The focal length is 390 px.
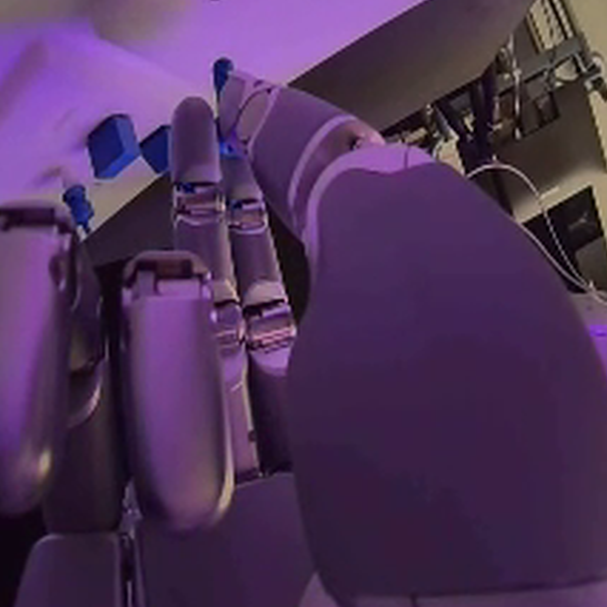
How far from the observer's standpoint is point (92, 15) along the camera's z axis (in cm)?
10.0

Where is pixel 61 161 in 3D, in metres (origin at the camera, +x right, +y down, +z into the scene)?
(-0.124, -0.054, 0.167)

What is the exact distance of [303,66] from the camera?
9.01 inches

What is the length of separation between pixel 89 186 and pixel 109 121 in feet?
0.247

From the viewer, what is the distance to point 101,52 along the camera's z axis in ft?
0.383

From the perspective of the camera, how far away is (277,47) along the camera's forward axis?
18.2 centimetres

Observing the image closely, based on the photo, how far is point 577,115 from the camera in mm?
1167

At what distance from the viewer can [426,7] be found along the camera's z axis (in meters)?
0.231

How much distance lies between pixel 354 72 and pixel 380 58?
2.5 centimetres

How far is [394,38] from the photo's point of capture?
0.862 feet

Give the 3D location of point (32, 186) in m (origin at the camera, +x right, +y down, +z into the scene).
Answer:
(-0.148, -0.046, 0.175)

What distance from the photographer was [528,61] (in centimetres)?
119.0

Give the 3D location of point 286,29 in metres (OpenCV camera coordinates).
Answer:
(-0.010, -0.107, 0.167)

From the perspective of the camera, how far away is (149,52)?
0.130 m
